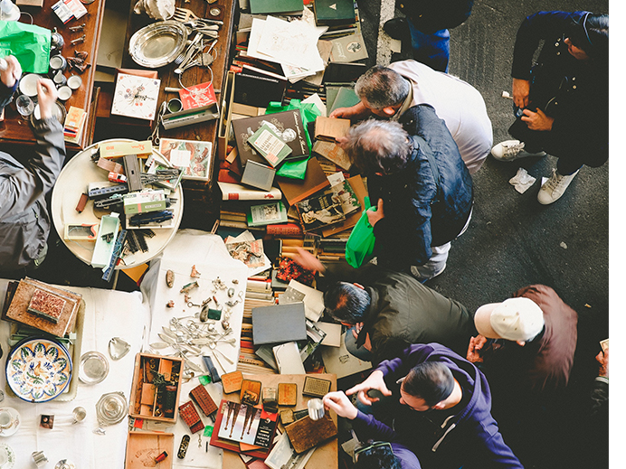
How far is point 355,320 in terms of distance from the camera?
12.7 ft

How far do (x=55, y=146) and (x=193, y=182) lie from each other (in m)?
1.04

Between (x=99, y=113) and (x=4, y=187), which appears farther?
(x=99, y=113)

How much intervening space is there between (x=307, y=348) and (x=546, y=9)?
361 centimetres

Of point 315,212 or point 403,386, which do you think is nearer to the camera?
point 403,386

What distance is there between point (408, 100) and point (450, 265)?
62.7 inches

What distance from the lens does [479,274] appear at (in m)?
5.03

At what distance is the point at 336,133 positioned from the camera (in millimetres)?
4594

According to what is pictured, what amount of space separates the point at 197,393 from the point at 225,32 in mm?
2644

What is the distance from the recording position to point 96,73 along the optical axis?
440 cm

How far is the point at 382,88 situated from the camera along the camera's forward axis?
3923 millimetres

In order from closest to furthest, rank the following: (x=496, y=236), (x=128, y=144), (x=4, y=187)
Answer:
(x=4, y=187) < (x=128, y=144) < (x=496, y=236)

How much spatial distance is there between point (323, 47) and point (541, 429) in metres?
3.47

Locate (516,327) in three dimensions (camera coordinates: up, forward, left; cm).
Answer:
(-55, 366, -120)

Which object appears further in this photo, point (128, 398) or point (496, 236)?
point (496, 236)

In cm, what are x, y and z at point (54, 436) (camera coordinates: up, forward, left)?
(-131, 365, 167)

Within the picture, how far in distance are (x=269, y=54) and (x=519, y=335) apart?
2.77 metres

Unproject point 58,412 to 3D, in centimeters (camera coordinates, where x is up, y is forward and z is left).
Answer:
(-117, 368, 166)

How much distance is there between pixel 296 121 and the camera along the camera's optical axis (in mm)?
4547

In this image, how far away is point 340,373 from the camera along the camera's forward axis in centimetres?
455

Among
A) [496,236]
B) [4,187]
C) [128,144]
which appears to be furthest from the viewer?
[496,236]

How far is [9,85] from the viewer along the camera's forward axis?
340 cm

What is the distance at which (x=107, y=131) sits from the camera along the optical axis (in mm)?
4578
